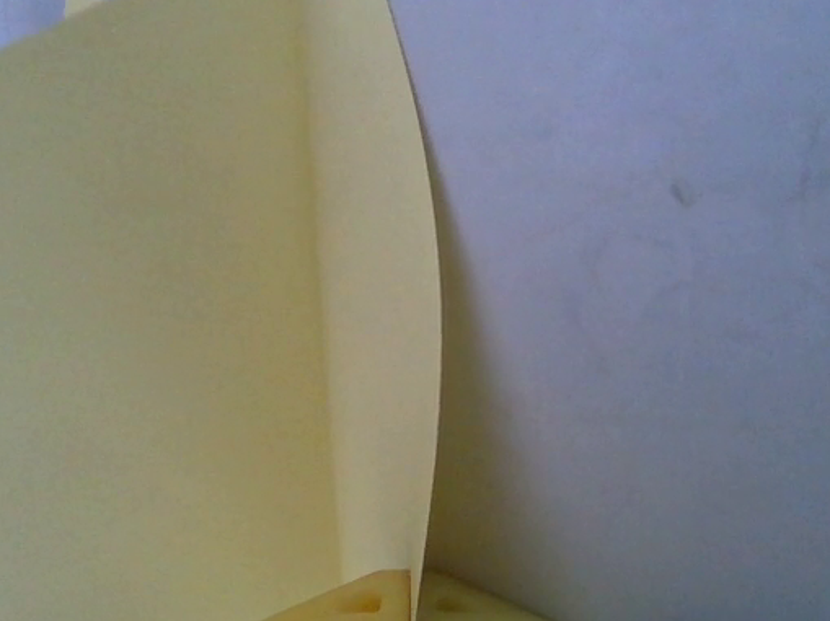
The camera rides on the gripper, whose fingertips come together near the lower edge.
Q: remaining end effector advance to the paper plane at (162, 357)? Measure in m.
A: About 0.030m.
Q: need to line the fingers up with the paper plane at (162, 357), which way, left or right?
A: Left.
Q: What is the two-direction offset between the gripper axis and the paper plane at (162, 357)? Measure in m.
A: 0.042m left, 0.026m up.
